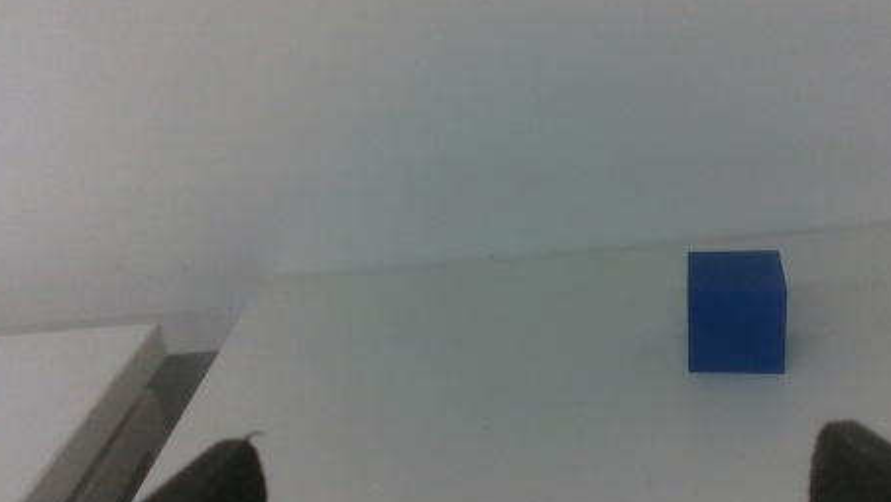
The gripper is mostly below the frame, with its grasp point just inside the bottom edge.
Q1. What lateral offset separates the blue cube at (740, 310) from the gripper's fingertips? A rough figure will do.
A1. 12cm to the right.

Q2. Find the depth of the blue cube at (740, 310). A rough figure will do.
A2. 47cm.

